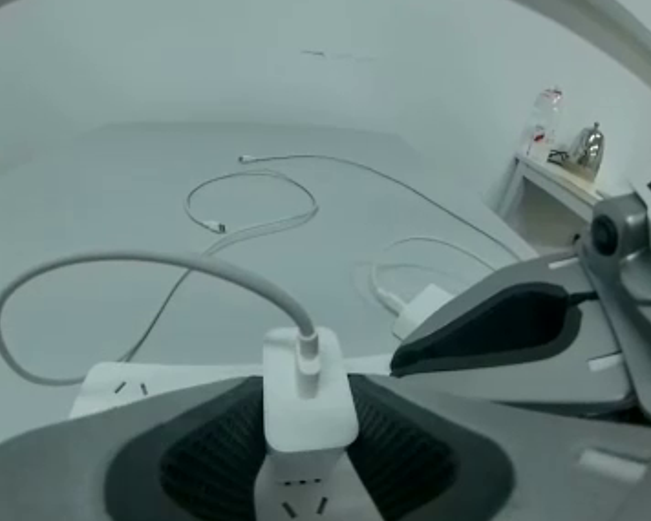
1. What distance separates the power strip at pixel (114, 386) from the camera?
approx. 0.121 m
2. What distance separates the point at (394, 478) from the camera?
approx. 0.071 m
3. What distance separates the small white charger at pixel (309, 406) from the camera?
approx. 0.095 m
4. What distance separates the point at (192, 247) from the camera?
approx. 0.269 m
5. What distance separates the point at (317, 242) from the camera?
approx. 0.303 m
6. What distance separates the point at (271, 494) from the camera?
approx. 0.101 m
